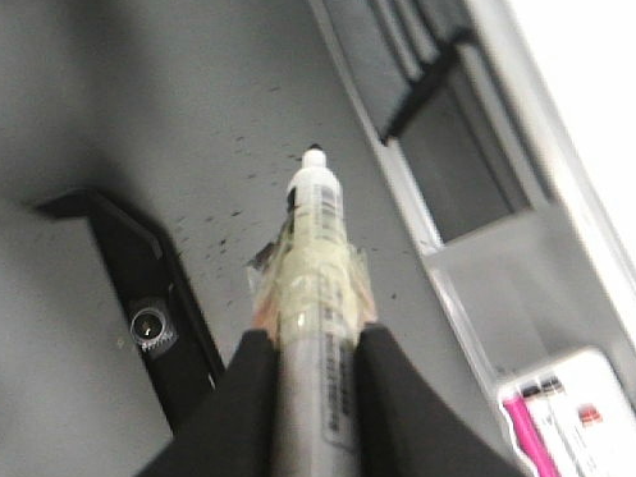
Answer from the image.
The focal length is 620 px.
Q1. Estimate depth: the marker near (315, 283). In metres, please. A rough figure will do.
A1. Its depth is about 0.12 m.

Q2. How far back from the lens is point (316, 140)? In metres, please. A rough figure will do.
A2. Approximately 1.14 m.

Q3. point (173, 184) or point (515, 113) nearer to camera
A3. Point (515, 113) is closer.

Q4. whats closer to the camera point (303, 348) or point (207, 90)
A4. I'd say point (303, 348).

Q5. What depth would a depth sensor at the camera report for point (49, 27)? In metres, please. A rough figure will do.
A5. Estimated at 1.13 m.

